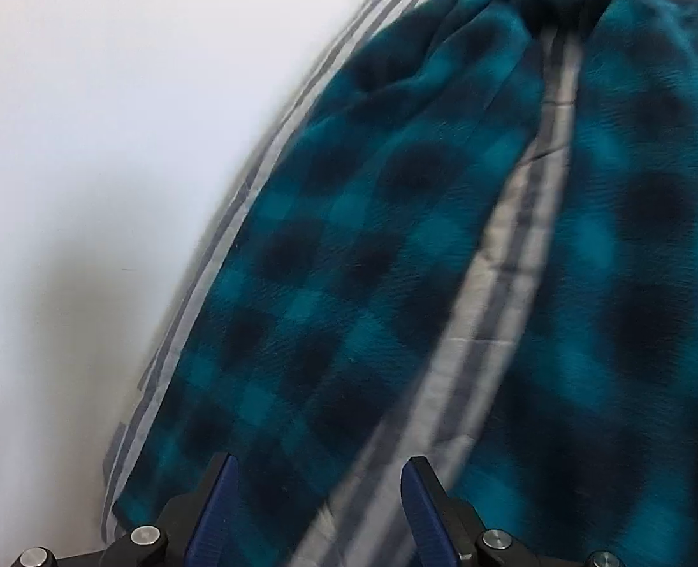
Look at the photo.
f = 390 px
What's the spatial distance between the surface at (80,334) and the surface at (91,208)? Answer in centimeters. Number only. 11.5
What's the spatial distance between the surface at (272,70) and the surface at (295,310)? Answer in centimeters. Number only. 32.1
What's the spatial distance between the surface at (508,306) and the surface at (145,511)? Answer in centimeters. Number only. 25.7
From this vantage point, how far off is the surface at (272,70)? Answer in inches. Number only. 15.5
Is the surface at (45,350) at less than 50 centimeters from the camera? Yes.
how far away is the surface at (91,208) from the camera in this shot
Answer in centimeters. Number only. 28.9
